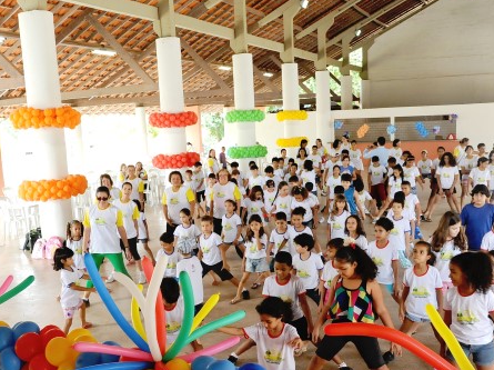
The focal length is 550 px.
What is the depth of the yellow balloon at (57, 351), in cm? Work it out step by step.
Edge pixels: (58, 336), (58, 366)
True size ≈ 17.0 cm
Apparent size = 366 − 336 = 30 px
Distance from the camera = focal length × true size / apparent size = 550 × 17.0 / 30 = 311.7 cm
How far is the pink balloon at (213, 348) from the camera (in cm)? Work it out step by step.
Edge pixels: (180, 359), (235, 336)
True size ≈ 32.0 cm
Apparent size = √((235 − 180)² + (359 − 336)²) = 60 px
Distance from the camera = focal length × true size / apparent size = 550 × 32.0 / 60 = 293.3 cm
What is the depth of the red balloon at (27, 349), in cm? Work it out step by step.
Edge pixels: (28, 332), (28, 362)
True size ≈ 17.7 cm
Apparent size = 362 − 332 = 30 px
Distance from the camera = focal length × true size / apparent size = 550 × 17.7 / 30 = 324.5 cm
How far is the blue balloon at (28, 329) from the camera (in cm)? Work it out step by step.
Edge pixels: (13, 331), (38, 325)
True size ≈ 16.1 cm
Apparent size = √((38 − 13)² + (331 − 325)²) = 26 px
Distance from the camera = focal length × true size / apparent size = 550 × 16.1 / 26 = 340.6 cm
